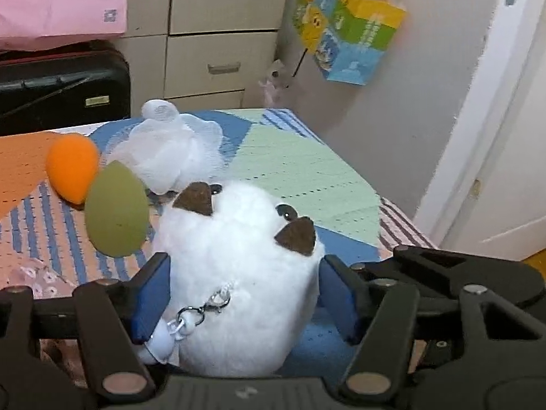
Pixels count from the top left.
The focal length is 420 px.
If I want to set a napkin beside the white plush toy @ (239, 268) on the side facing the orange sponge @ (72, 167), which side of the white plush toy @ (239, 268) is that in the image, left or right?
Left.
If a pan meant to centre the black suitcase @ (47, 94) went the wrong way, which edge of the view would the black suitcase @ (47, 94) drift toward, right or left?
Left.
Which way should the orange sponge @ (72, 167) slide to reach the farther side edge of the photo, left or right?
Right.
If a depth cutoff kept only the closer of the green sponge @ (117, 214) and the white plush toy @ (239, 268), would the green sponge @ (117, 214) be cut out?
Yes.
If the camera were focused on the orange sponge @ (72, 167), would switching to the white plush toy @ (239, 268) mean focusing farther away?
No.
